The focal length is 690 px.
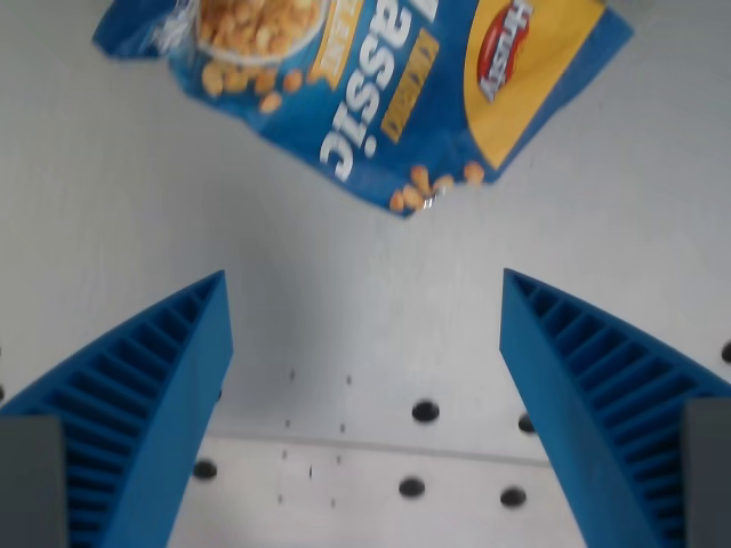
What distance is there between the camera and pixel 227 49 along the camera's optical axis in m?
0.354

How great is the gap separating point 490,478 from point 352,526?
102 mm

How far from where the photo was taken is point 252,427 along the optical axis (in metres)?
0.452

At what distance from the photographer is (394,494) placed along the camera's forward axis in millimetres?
475

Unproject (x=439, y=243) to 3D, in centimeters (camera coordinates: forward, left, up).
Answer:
(40.3, -4.1, 2.2)

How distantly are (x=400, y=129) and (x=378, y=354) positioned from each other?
5.79 inches

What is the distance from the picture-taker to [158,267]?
1.334 ft

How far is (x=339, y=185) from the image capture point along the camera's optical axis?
368 mm

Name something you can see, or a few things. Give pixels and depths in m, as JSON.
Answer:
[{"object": "grey table", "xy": [114, 228], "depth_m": 0.397}, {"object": "blue snack bag", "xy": [366, 91], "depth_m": 0.354}]

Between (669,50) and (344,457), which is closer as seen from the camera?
(669,50)

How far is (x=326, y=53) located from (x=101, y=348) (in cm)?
27.0

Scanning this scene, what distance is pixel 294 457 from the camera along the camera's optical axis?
0.461m

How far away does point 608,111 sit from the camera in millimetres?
374

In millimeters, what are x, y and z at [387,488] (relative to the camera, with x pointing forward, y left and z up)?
(473, -12, -142)

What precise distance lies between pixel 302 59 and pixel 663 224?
0.223 metres

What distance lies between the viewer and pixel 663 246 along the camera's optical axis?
15.97 inches

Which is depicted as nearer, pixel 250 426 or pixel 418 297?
pixel 418 297

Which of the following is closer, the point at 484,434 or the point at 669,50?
the point at 669,50
